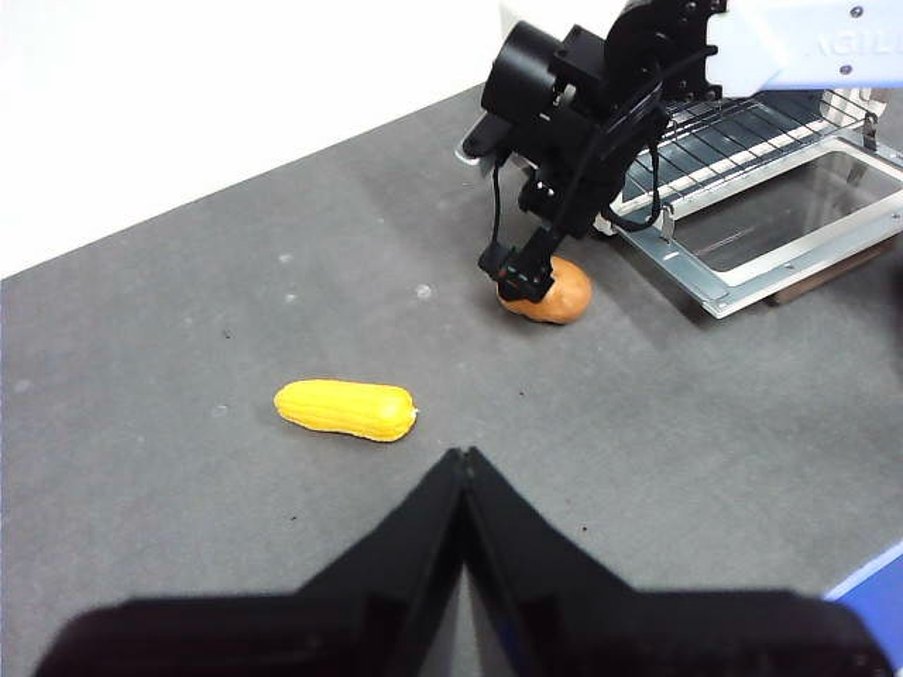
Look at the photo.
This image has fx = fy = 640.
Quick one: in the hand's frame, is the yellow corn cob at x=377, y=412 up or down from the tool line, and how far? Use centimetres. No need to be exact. 17 down
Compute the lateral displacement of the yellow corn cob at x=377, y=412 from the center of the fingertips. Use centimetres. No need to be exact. 7 left
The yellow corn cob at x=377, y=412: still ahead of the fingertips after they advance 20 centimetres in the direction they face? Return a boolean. true
